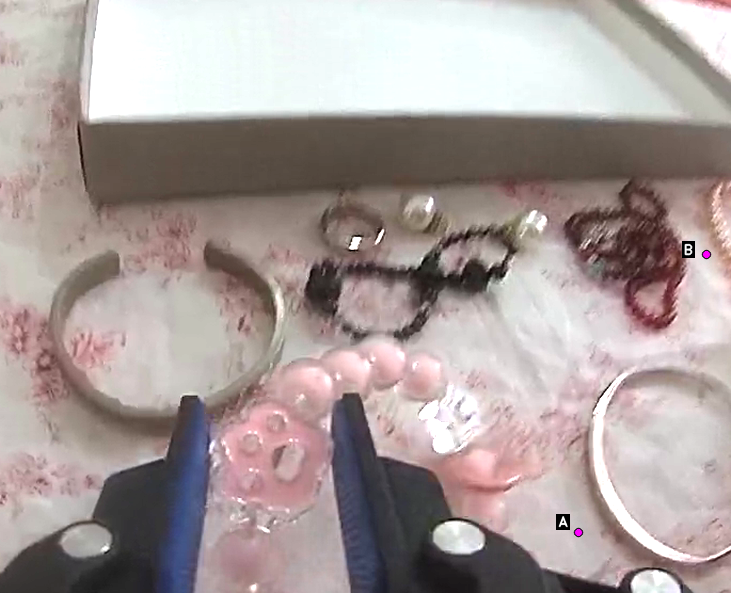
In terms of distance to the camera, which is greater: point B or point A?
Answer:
Point B.
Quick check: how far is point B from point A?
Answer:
6.0 inches.
